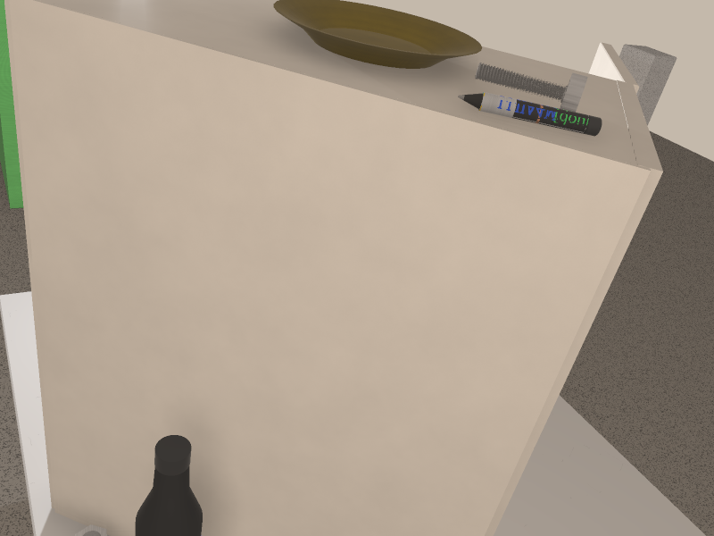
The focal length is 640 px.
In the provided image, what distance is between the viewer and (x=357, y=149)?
1.373 feet

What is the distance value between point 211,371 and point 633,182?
36.4 cm

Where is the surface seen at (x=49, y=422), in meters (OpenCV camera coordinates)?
(-0.314, 0.158, 0.653)

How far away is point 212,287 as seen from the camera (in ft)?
1.666

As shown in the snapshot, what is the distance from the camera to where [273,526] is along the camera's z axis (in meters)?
0.622

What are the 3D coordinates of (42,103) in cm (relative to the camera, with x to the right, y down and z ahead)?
(-23.4, -12.3, 47.6)

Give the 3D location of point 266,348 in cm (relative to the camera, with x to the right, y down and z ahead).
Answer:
(-7.4, 6.6, 52.0)

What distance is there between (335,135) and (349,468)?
0.294 meters

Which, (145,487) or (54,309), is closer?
(54,309)

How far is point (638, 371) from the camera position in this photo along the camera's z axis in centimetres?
229.4

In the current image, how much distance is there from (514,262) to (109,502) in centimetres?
52.1

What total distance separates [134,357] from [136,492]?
0.591 feet

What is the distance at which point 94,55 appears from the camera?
0.445 metres

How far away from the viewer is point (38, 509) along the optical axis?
72.6cm

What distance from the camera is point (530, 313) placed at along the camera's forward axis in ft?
1.428

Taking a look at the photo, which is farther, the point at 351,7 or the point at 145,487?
the point at 145,487

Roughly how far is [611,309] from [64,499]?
2.367m

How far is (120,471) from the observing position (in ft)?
2.148

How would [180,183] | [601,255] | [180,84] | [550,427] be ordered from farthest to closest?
[550,427], [180,183], [180,84], [601,255]

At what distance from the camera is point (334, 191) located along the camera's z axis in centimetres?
43.7

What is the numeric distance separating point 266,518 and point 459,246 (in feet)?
1.170

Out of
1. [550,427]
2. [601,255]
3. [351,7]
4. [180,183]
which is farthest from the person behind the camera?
[550,427]

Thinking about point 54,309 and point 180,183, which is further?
point 54,309
